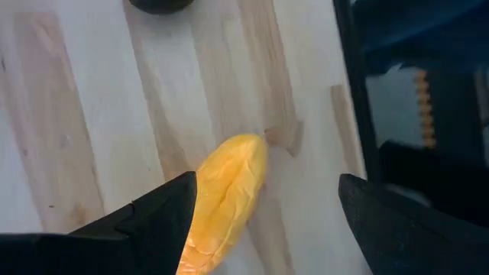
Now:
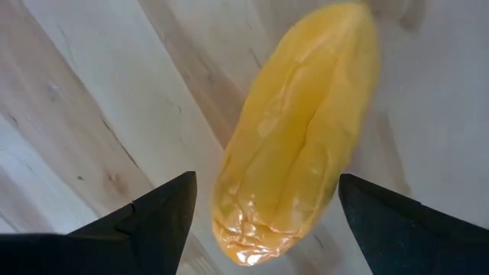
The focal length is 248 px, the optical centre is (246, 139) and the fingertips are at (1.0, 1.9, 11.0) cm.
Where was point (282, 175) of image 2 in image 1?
[209, 214]
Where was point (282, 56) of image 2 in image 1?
[218, 154]
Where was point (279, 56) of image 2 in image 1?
[216, 154]
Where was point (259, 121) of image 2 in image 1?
[202, 185]
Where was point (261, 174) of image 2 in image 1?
[197, 213]
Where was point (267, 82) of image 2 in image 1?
[209, 163]
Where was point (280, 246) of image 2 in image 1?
[201, 265]
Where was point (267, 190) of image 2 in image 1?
[199, 223]
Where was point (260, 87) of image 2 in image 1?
[205, 165]
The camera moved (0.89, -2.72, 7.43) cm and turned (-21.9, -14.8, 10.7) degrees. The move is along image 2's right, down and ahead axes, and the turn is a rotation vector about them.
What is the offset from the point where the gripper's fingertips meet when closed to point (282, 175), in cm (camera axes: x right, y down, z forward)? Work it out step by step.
In image 1: (209, 214)
Lens distortion: small
Corrected for the turn = (209, 214) rotated by (21.9, 14.8, -10.7) degrees = (279, 116)
Disparity in y = 116 - 175 = -59 px
Pixels from centre = 116 - 139 = -23 px
Depth = (focal length * move down - pixels from centre * move ahead) / disparity = (248 * (-2.72) - (-23) * 7.43) / (-59) = (-674.56 - (-170.89)) / (-59) = -503.67 / (-59) = 8.5 cm
Right of the camera = (x - centre x) * depth / focal length = (282 - 246) * 8.5 / 248 = 1.2 cm
Down from the camera = (y - centre y) * depth / focal length = (175 - 139) * 8.5 / 248 = 1.2 cm
From the fingertips = (right, down, depth) - fingertips = (1.2, 1.2, 8.5) - (1.0, 1.9, 11.0) = (0.2, -0.7, -2.5) cm
If I closed now, would that point be between the fingertips? maybe
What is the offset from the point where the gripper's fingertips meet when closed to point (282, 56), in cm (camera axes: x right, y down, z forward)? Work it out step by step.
In image 1: (218, 154)
Lens distortion: small
Corrected for the turn = (218, 154) rotated by (21.9, 14.8, -10.7) degrees = (277, 55)
Disparity in x = 277 - 282 = -5 px, too small to triangulate
Estimated depth: about 9.1 cm
Right of the camera = (x - centre x) * depth / focal length = (282 - 246) * 9.1 / 248 = 1.3 cm
Down from the camera = (y - centre y) * depth / focal length = (56 - 139) * 9.1 / 248 = -3.0 cm
From the fingertips = (right, down, depth) - fingertips = (1.3, -3.0, 9.1) - (1.0, 1.9, 11.0) = (0.3, -4.9, -1.9) cm
If I closed now, would that point be between the fingertips? no
